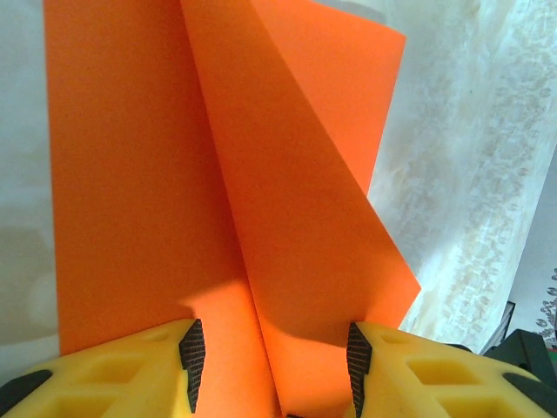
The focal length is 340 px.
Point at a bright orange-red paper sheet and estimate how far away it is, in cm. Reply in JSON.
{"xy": [215, 151], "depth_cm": 8.1}
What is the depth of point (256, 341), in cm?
11.1
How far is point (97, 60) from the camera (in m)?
0.061
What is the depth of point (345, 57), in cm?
10.3
